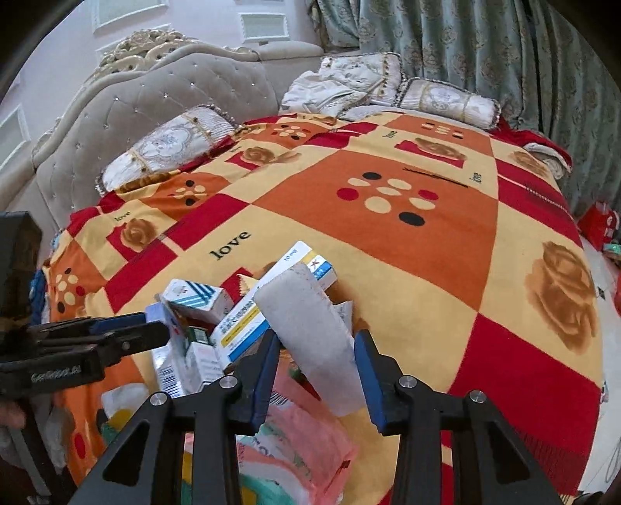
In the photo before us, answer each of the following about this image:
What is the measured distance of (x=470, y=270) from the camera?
22.0 centimetres

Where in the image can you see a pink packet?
(307, 439)

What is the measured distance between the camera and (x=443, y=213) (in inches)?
11.40

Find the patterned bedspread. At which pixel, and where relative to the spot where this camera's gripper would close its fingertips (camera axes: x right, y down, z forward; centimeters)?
(388, 249), offset (8.3, -6.6, 12.6)

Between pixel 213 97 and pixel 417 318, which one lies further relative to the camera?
pixel 213 97

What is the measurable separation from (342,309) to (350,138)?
0.480 m

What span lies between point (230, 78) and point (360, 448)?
1.521 m

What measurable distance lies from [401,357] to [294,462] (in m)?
0.119

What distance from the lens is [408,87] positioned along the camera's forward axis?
46.11 inches

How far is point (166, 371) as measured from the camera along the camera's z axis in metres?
0.149

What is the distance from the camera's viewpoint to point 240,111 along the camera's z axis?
106.8 cm

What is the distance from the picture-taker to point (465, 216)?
0.926 feet

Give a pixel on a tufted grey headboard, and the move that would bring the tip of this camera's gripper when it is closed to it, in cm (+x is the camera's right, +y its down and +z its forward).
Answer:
[155, 101], offset (-71.6, -83.2, 56.5)

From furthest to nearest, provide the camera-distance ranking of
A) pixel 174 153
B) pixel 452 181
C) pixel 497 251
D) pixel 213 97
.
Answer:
pixel 213 97
pixel 174 153
pixel 452 181
pixel 497 251

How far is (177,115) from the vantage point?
80.6cm

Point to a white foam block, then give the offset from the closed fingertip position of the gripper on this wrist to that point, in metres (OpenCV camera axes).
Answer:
(311, 330), offset (-0.002, -0.012, -0.024)

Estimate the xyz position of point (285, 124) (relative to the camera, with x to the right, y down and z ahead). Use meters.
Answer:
(-0.121, -0.678, 0.918)

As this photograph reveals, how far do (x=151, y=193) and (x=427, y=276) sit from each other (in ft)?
2.728

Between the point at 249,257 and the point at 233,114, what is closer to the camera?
the point at 249,257

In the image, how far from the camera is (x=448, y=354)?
6.64 inches

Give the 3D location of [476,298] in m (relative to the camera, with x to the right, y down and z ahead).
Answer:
(0.164, 0.022, 0.198)
